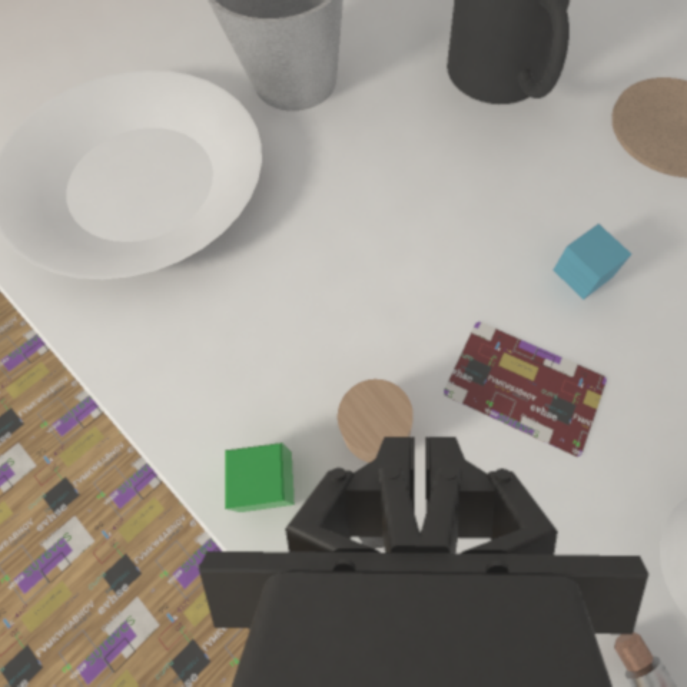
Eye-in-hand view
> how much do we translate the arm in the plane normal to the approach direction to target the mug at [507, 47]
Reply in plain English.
Correction is 5.8 cm right and 14.4 cm up.
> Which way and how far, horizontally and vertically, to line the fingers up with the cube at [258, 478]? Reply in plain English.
7.9 cm left and 6.1 cm down should do it.
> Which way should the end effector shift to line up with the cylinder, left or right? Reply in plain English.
Left for the cylinder.
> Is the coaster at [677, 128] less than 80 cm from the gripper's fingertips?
Yes.
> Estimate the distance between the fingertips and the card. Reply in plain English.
The card is 15.0 cm away.
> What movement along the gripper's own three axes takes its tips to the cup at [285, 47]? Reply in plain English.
I'd say 8.8 cm left, 14.1 cm up and 23.5 cm forward.
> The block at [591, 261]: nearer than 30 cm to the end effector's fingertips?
Yes.
